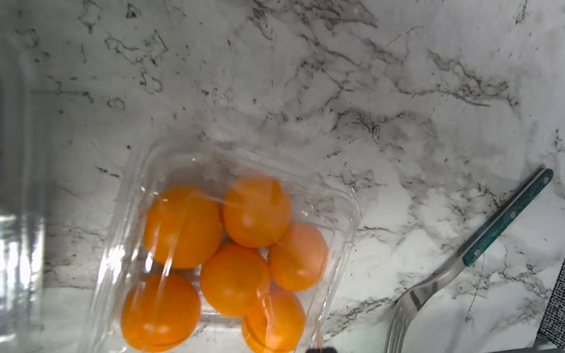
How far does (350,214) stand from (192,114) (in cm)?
10.7

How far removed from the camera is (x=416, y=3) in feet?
0.59

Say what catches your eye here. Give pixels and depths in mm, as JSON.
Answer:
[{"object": "orange box", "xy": [223, 262], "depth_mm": 145}]

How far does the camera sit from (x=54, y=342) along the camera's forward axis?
0.491 ft

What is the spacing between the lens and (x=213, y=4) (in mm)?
148

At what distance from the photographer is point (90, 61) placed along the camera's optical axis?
0.14m

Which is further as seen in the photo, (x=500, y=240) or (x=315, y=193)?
(x=500, y=240)

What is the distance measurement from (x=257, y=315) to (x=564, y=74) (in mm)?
311

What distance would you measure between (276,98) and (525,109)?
0.22 metres

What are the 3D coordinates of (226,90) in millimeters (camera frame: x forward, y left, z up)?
(156, 26, 39)

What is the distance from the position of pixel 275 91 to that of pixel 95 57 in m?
0.08

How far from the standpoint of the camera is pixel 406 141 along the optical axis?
0.20m

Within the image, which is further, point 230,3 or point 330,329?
point 330,329

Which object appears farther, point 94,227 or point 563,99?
point 563,99

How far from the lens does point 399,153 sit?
7.66 inches

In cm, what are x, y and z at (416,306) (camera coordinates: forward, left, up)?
(22.2, -10.7, -9.7)

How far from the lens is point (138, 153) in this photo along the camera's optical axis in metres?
0.15

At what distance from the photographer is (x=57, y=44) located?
135mm
